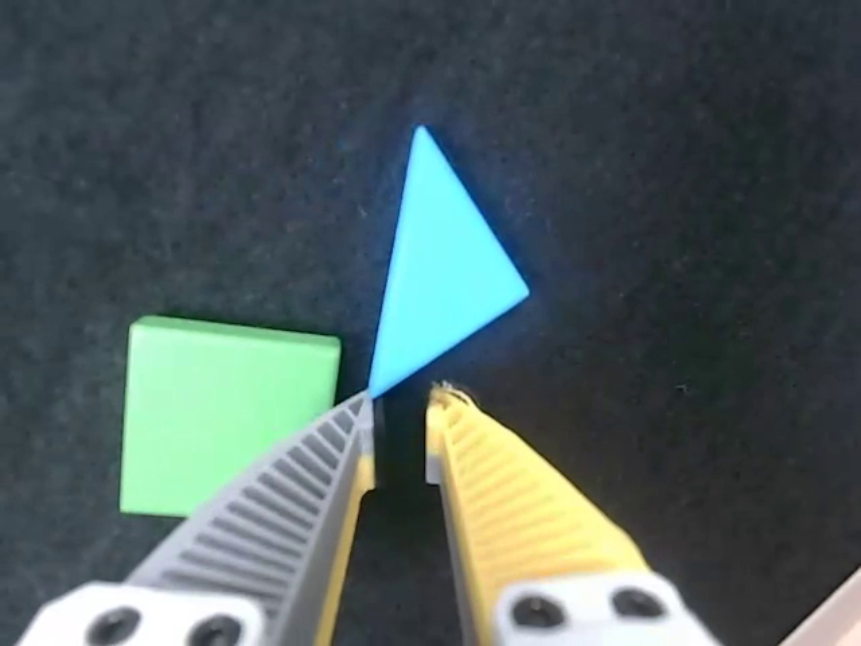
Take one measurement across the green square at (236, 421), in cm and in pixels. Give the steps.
Physical span ~ 3.0 cm
Endpoints: (125, 413), (302, 426)
Span in the image = sqrt((302 - 125)**2 + (426 - 413)**2) = 177 px
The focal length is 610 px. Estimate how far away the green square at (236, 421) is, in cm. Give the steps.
Depth = focal length * physical span / span in the image = 610 * 3.0 / 177 = 10.3 cm
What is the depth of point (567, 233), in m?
0.114
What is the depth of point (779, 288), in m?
0.121
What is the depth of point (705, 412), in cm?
12.6
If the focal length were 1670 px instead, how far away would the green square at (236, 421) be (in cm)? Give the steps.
Depth = focal length * physical span / span in the image = 1670 * 3.0 / 177 = 28.3 cm
